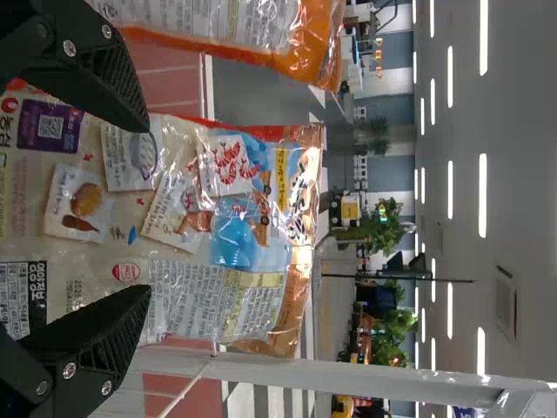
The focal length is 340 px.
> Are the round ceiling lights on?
The ceiling lights are on, but they are long straight strips, not round.
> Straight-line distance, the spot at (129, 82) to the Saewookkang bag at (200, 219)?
92 mm
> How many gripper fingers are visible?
Two gripper fingers
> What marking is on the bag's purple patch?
The purple patch has a square QR code on it.
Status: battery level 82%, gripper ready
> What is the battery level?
The battery level is 82%.
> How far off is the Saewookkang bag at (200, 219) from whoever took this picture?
200 mm
